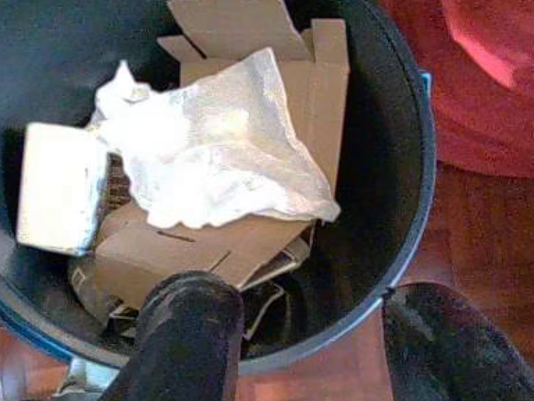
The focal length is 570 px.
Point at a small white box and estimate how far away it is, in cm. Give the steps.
Pixel: (63, 188)
Edges: (56, 253), (68, 127)
Apparent span = √((68 − 56)² + (253 − 127)²) = 127 px
True span ≈ 9.1 cm
Depth = focal length × true span / apparent span = 570 × 9.1 / 127 = 40.8 cm
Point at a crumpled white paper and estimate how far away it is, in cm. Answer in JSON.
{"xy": [216, 149], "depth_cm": 46.7}
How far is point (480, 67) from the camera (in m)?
0.43
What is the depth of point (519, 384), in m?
0.07
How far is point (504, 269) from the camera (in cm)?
69.2
